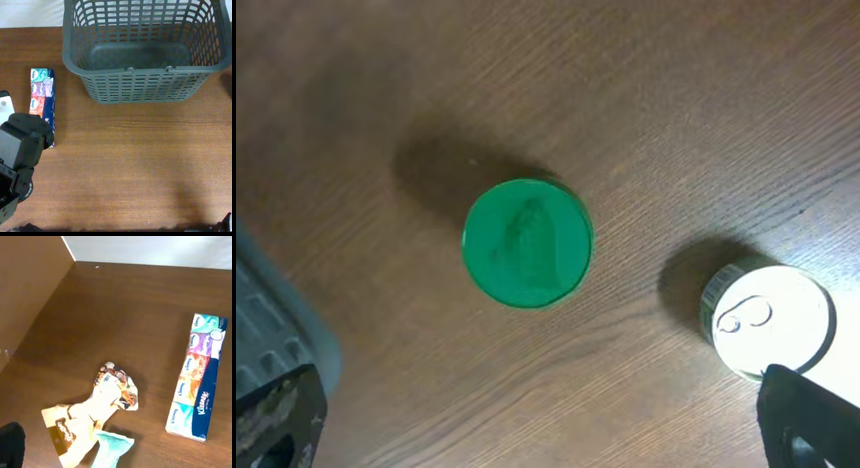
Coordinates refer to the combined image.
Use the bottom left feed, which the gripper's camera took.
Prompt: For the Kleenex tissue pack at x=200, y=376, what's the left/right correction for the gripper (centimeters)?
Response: Right: 10.5 centimeters.

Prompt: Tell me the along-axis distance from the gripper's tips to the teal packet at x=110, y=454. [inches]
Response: 8.9 inches.

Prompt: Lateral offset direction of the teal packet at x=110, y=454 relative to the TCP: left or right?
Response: Left.

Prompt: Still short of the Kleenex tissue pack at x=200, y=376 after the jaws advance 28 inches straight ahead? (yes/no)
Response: No.

